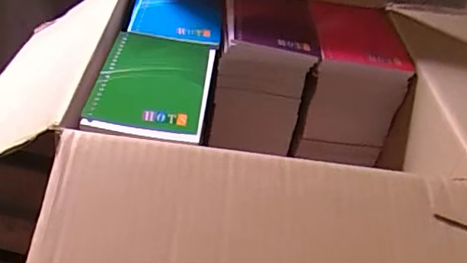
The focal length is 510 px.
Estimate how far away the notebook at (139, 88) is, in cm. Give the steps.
Endpoints: (96, 79), (208, 97)
True span ≈ 8.7 cm
Span in pixels = √((208 - 96)² + (97 - 79)²) = 113 px
Distance from the camera = focal length × true span / span in pixels = 510 × 8.7 / 113 = 39.3 cm
